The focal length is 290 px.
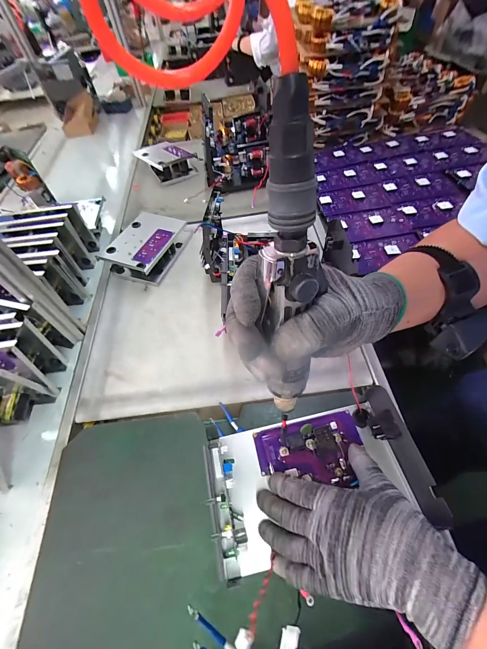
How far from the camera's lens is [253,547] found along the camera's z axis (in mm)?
333

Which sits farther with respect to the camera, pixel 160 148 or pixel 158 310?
pixel 160 148

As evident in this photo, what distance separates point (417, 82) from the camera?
1081mm

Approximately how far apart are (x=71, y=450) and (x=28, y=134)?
1805mm

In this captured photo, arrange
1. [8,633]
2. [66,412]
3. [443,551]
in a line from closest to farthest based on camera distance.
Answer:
[443,551], [8,633], [66,412]

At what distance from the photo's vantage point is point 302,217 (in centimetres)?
16.4

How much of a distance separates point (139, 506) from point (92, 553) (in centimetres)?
8.5

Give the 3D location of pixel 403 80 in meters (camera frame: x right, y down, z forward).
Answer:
(0.601, -0.916, 1.074)

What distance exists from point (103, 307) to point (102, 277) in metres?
0.102

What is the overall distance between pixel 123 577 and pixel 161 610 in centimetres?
7.1

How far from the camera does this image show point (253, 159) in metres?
0.924

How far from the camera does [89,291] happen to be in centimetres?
77.6

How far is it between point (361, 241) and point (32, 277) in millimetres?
756

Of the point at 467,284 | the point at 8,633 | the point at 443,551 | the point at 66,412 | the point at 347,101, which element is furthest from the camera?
the point at 347,101

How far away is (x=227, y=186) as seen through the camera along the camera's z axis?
3.215ft

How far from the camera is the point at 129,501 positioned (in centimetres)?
48.3

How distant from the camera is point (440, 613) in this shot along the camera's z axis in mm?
211

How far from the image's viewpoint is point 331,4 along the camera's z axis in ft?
2.784

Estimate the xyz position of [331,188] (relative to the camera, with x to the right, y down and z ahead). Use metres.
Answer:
(0.277, -0.428, 0.902)

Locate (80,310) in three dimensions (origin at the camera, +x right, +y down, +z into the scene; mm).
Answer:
(-415, -36, 730)

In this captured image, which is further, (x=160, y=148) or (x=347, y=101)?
(x=160, y=148)

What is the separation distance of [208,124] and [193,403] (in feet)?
2.816

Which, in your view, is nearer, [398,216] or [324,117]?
[398,216]
